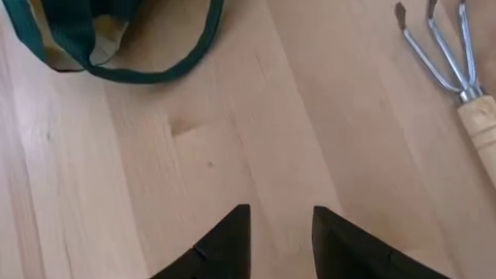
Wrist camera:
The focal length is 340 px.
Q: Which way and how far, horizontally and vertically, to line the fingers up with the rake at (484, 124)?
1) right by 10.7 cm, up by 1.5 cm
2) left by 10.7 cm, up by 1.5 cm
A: 1)
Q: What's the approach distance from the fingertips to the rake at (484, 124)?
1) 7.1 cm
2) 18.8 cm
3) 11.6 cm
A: 1)
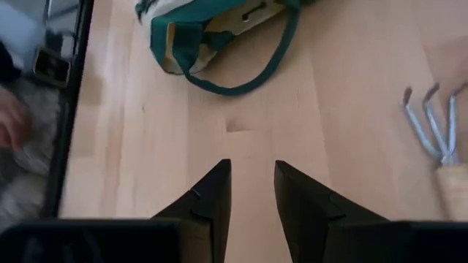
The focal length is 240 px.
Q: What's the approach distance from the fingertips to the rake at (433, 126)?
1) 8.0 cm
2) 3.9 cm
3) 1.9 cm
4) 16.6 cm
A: 1)
